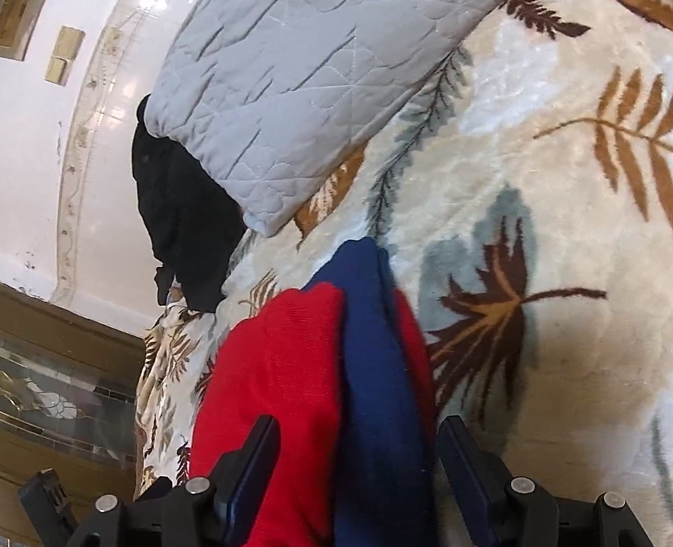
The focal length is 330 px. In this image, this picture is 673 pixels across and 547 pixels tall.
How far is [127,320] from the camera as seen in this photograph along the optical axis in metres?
1.28

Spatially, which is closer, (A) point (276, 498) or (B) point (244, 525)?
(B) point (244, 525)

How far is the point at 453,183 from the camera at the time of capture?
20.2 centimetres

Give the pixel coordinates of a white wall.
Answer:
(28, 142)

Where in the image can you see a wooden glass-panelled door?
[1, 411]

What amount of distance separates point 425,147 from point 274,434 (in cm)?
22.7

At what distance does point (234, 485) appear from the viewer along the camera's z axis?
2.81 inches

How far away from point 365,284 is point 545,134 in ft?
0.46

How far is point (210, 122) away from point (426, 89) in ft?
0.82

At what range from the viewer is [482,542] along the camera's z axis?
2.15 inches

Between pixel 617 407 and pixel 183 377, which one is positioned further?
pixel 183 377

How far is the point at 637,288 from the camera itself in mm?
89

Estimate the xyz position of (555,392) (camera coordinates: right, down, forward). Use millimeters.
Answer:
(87, 44, 103)

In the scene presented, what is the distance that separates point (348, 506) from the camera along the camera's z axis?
0.12 meters

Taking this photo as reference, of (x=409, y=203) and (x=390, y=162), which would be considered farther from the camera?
(x=390, y=162)

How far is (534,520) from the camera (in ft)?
0.16

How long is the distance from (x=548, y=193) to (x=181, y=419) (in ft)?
1.93

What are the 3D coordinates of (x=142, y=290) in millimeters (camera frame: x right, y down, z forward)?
(-800, 36, 1195)

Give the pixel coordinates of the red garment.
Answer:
(286, 416)

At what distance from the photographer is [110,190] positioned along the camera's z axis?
0.83 m
